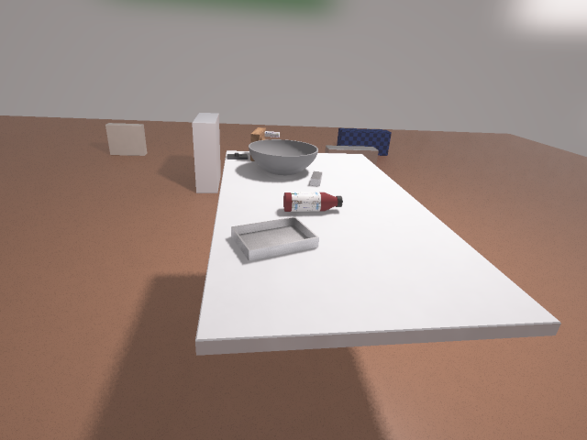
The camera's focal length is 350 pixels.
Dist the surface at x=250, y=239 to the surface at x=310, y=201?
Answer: approx. 21.2 centimeters
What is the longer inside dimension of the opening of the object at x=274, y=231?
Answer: approx. 15.0 centimeters
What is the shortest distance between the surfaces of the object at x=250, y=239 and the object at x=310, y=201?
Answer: approx. 6.2 centimeters
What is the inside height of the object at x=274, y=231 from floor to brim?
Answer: approx. 2.0 centimeters
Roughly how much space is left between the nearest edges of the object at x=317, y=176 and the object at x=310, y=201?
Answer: approx. 16.4 centimeters
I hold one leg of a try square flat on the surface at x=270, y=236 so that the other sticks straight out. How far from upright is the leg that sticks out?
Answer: approx. 0°
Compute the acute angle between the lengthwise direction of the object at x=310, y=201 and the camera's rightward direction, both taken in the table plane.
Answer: approx. 10°
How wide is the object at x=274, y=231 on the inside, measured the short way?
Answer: approx. 10.4 centimeters
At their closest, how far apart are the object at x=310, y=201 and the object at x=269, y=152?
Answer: approx. 21.8 centimeters
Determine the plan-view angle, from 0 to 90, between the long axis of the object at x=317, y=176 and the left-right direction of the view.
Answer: approx. 81°
